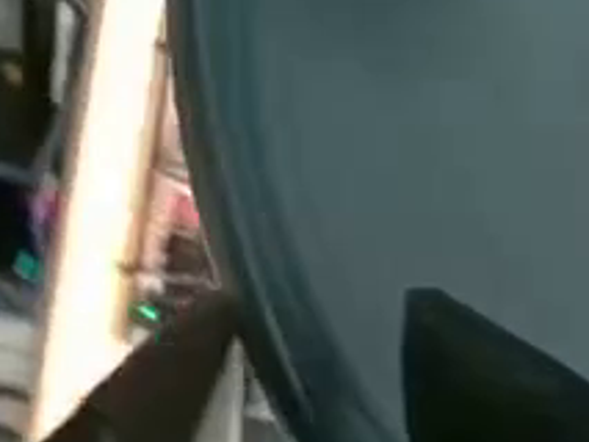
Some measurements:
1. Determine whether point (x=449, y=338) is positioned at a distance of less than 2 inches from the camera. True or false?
False
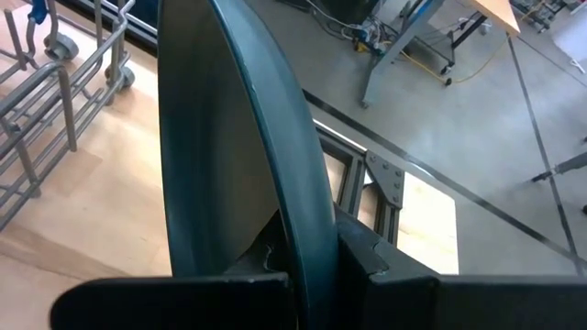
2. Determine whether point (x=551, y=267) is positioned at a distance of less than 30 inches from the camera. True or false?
False
